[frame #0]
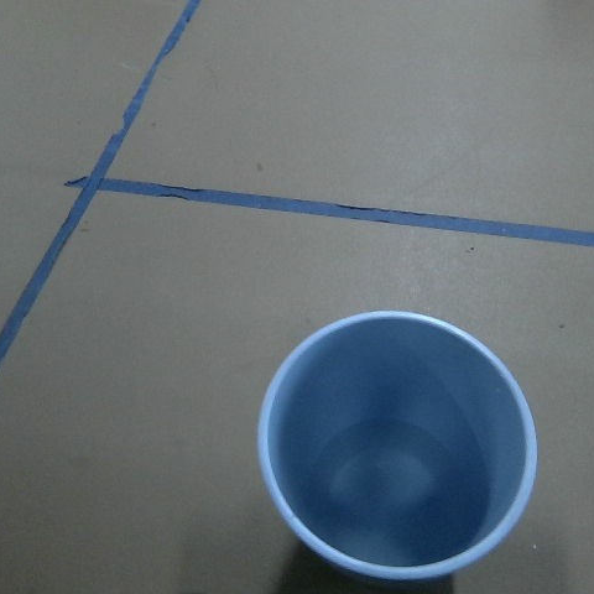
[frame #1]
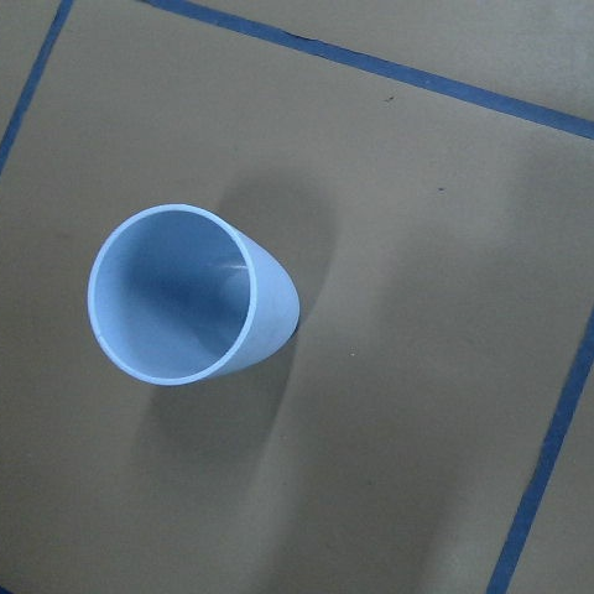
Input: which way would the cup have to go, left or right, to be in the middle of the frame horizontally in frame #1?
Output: right
